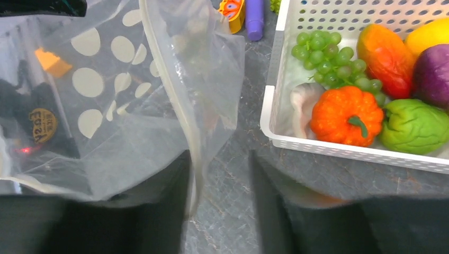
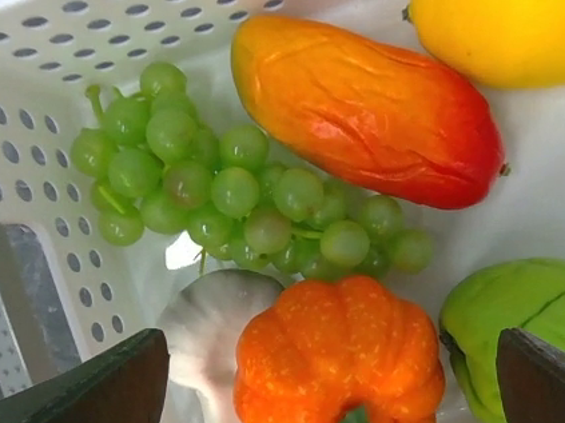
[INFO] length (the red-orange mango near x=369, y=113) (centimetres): 11
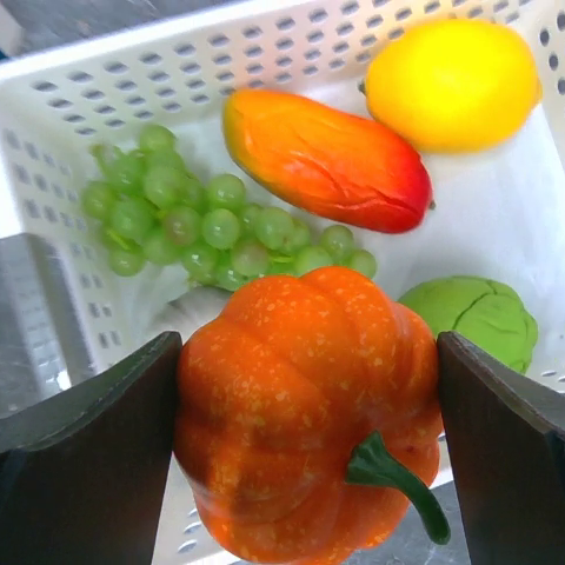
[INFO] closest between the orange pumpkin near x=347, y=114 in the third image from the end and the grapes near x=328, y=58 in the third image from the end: orange pumpkin
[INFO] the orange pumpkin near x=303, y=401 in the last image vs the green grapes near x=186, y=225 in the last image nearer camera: orange pumpkin
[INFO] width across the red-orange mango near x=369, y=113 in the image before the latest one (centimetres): 5
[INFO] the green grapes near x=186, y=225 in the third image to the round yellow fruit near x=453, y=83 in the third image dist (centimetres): 14
